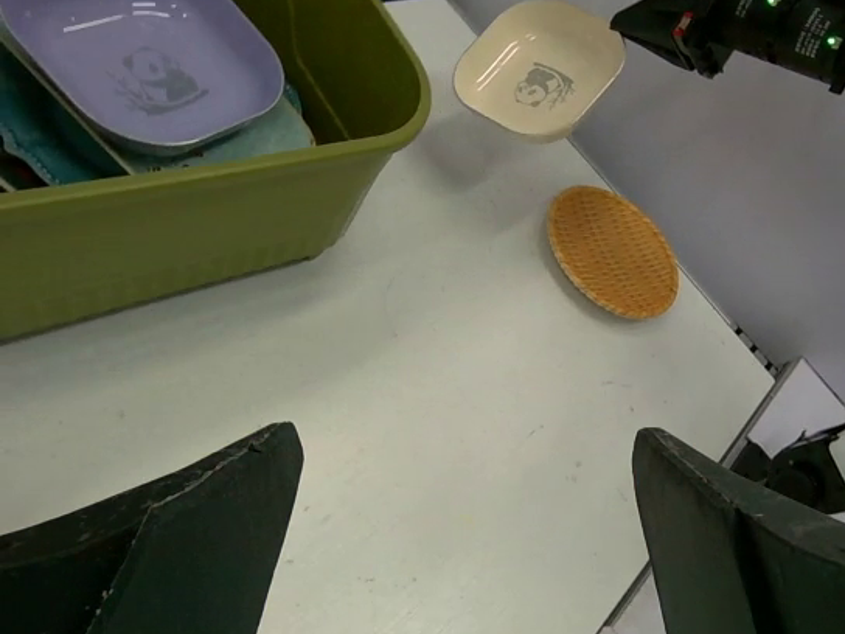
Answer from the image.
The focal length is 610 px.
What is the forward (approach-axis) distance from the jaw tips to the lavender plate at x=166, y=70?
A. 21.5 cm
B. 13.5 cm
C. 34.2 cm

C

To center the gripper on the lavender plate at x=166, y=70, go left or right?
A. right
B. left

B

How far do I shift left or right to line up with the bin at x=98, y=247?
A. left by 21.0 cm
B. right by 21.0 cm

A

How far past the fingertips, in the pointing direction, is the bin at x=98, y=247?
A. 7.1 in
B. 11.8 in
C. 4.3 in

A

